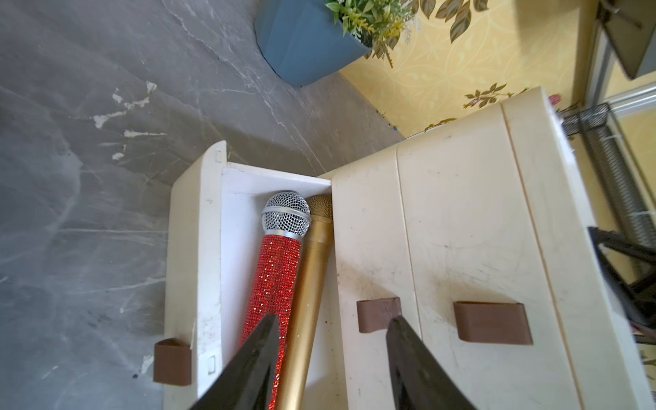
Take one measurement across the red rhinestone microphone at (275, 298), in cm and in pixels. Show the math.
Real span ~ 3.8 cm
Edges: (251, 294), (291, 302)
Apparent span = sqrt((291 - 251)**2 + (302 - 294)**2) = 41 px
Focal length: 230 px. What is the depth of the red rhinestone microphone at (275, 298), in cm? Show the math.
Distance = focal length * real span / apparent span = 230 * 3.8 / 41 = 21.3 cm
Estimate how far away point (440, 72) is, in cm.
49.5
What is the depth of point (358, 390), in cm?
20.0
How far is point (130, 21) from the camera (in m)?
0.204
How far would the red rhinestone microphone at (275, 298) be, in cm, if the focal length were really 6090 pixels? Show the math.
Distance = focal length * real span / apparent span = 6090 * 3.8 / 41 = 564.4 cm
